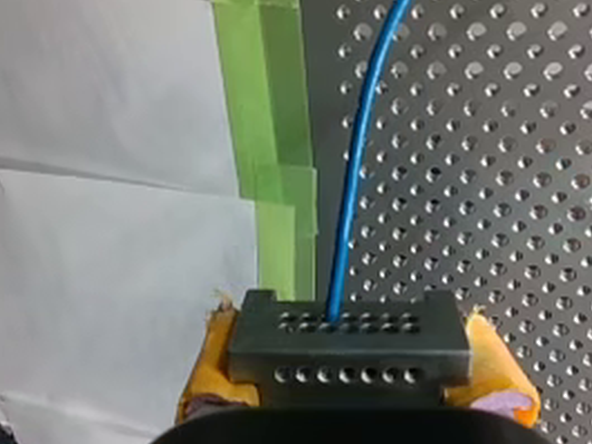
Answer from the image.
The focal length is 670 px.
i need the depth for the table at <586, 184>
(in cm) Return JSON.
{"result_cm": 36.6}
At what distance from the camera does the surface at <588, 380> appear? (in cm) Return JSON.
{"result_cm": 42.5}
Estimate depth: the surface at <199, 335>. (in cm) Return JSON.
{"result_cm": 50.6}
